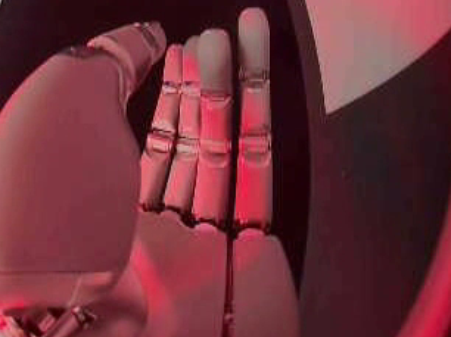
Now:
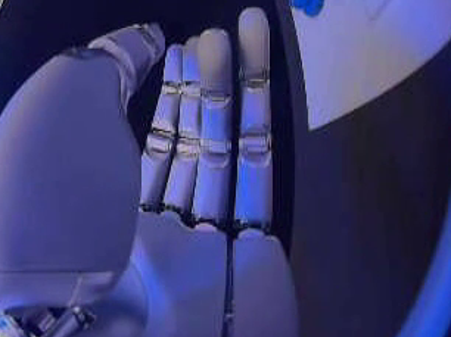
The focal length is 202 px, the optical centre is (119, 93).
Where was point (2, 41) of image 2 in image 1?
[1, 41]
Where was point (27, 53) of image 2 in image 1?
[26, 51]
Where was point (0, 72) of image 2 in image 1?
[0, 72]
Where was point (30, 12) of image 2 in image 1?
[28, 9]
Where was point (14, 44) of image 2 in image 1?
[13, 43]
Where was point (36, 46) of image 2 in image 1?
[35, 43]
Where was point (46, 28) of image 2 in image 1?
[45, 24]
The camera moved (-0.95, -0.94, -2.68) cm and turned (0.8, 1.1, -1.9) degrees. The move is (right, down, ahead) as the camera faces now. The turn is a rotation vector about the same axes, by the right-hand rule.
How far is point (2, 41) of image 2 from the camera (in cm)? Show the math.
Match in image 1: (1, 41)
Lens distortion: too large to triangulate
Depth ≈ 126.4 cm
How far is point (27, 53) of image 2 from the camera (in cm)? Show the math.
Match in image 1: (26, 51)
Lens distortion: too large to triangulate
Depth ≈ 107.5 cm
